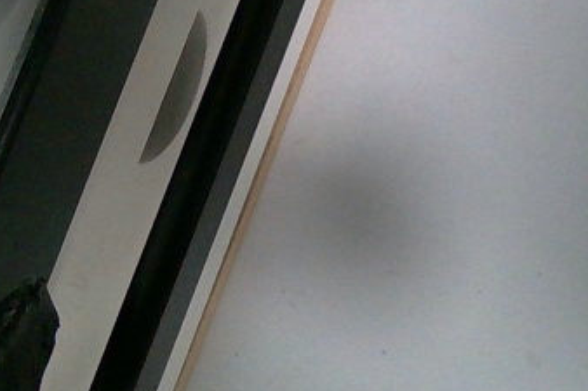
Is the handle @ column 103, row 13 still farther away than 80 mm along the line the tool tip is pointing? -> No
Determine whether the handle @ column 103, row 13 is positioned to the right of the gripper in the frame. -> No
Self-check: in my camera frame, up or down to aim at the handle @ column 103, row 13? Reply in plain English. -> Camera frame says up.
